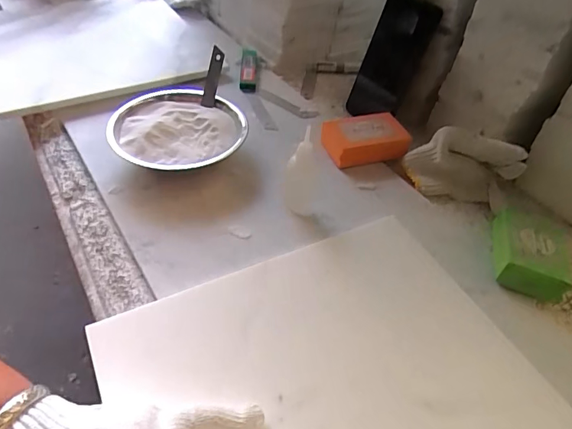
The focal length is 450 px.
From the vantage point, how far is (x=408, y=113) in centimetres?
60.4

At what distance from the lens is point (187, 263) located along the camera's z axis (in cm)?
41.1

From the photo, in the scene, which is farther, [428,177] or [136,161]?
[428,177]

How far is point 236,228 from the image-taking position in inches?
17.61

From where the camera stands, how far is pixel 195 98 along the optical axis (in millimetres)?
543

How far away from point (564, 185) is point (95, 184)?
1.689 ft

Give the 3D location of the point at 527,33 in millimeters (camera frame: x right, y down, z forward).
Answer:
(244, -183, 450)

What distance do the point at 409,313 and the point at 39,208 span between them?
73.80 inches

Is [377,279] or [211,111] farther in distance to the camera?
[211,111]

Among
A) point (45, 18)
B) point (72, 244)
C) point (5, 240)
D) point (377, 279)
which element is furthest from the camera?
point (5, 240)

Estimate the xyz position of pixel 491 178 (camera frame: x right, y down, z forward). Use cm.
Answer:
(23.4, -4.1, 50.5)

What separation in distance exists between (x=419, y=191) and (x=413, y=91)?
0.150m

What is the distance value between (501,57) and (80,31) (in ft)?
1.964

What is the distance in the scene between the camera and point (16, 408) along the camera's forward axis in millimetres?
261

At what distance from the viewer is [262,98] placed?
0.633 m

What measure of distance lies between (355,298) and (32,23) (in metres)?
0.656

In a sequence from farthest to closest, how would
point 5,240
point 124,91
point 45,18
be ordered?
point 5,240 > point 45,18 > point 124,91

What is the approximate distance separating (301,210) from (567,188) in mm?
296

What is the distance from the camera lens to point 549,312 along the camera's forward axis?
1.347ft

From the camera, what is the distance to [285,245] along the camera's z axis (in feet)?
1.401

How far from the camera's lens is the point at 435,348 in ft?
1.180

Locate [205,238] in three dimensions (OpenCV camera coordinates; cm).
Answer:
(-8.0, 2.4, 44.2)

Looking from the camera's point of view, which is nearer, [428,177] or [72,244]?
[72,244]
